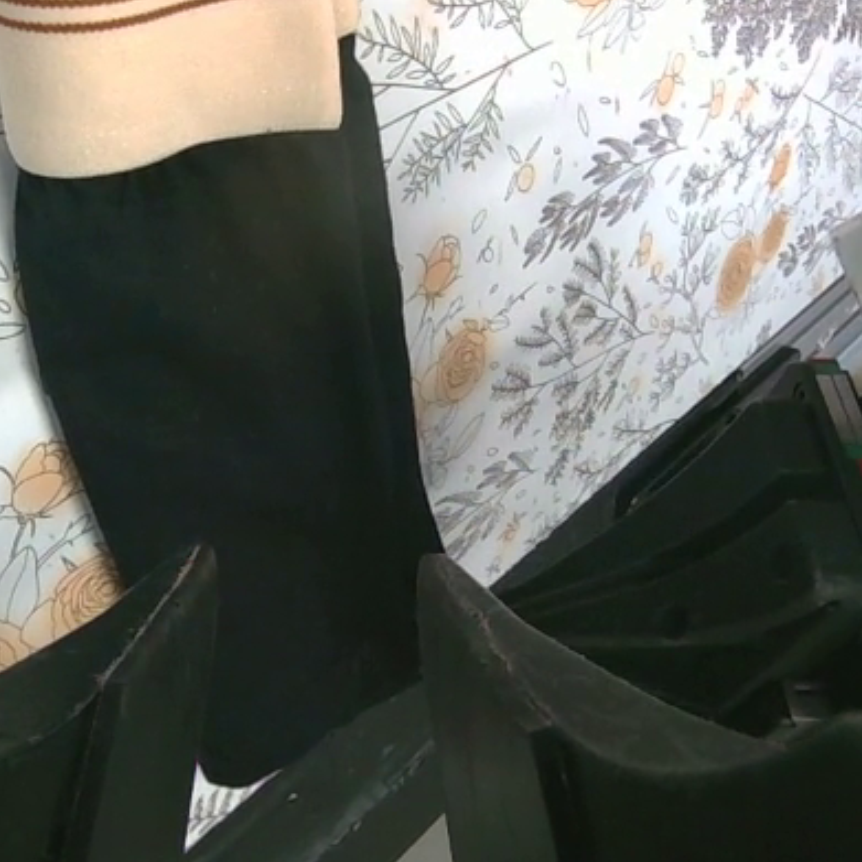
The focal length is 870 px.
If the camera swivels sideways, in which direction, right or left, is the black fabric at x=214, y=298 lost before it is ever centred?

right

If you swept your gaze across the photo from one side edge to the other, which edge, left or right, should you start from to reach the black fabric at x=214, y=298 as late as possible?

right

